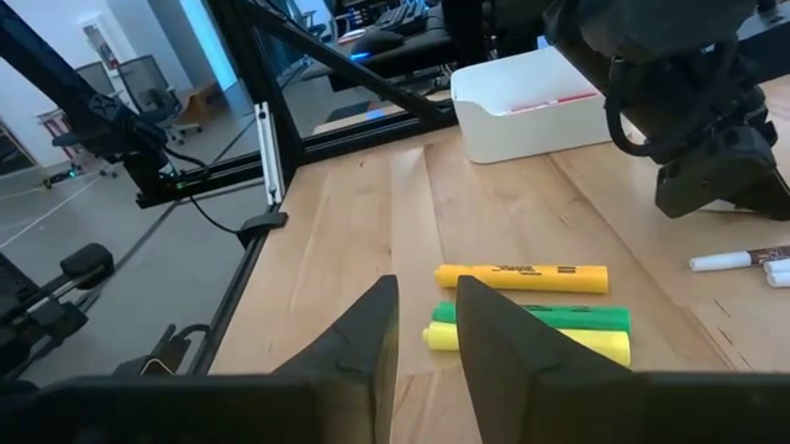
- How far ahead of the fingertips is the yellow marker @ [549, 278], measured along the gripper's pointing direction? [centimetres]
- Around 15.1 cm forward.
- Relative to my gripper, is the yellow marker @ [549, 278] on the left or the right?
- Right, I think.
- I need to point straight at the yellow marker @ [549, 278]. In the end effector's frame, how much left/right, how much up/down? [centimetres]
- Shift 9.9 cm right and 7.6 cm down.
